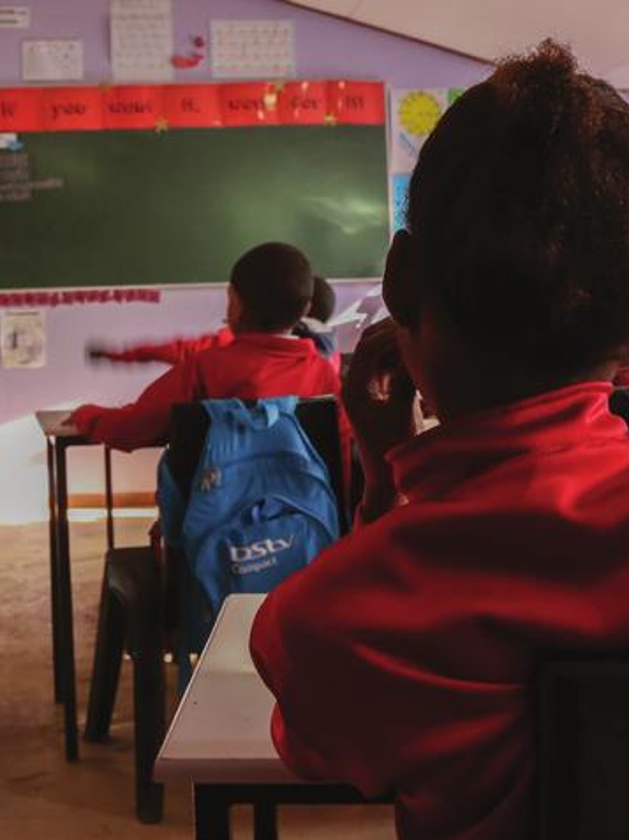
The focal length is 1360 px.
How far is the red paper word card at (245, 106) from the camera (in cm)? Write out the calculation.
Endpoints: (219, 99), (278, 99)
True span ≈ 27.9 cm
Span in the image = 278 − 219 = 59 px
Distance from the camera = focal length × true span ÷ span in the image = 1360 × 27.9 ÷ 59 = 643.1 cm
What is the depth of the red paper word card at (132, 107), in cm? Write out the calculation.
Endpoints: (104, 107), (164, 107)
True span ≈ 28.1 cm
Span in the image = 164 − 104 = 60 px
Distance from the camera = focal length × true span ÷ span in the image = 1360 × 28.1 ÷ 60 = 636.9 cm
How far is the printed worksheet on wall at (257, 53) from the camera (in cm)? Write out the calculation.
Endpoints: (208, 49), (296, 49)
True span ≈ 41.5 cm
Span in the image = 296 − 208 = 88 px
Distance from the camera = focal length × true span ÷ span in the image = 1360 × 41.5 ÷ 88 = 641.4 cm
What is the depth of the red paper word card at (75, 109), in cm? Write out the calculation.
Endpoints: (41, 109), (103, 109)
True span ≈ 28.9 cm
Span in the image = 103 − 41 = 62 px
Distance from the camera = focal length × true span ÷ span in the image = 1360 × 28.9 ÷ 62 = 633.9 cm
